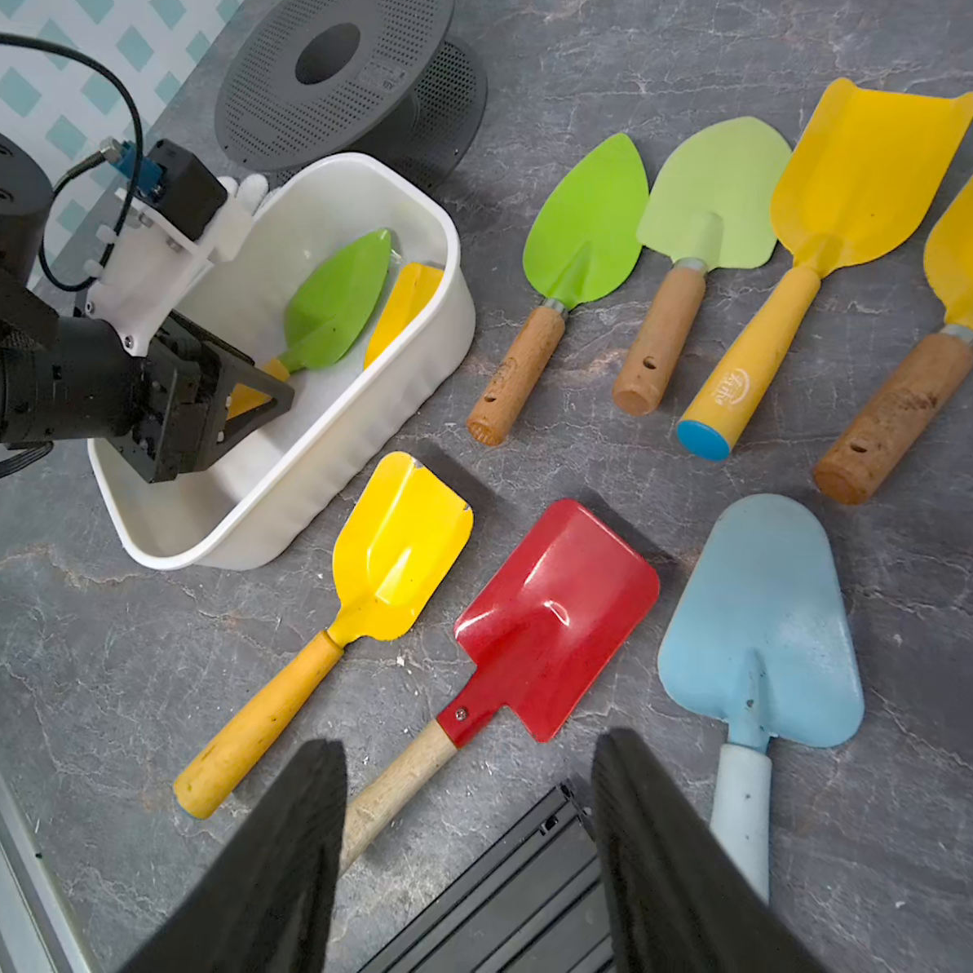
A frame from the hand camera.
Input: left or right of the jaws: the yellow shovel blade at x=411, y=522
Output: left
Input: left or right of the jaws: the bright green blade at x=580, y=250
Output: right
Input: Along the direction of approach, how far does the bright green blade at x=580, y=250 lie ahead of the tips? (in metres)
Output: 0.289 metres
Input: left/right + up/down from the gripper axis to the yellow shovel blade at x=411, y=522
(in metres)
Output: 0.033 metres to the left; 0.072 metres down
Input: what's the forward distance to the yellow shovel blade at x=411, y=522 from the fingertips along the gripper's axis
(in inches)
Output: 7.7 inches
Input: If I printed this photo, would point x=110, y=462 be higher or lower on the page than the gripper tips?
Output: higher
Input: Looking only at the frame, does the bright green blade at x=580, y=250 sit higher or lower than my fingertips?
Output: higher
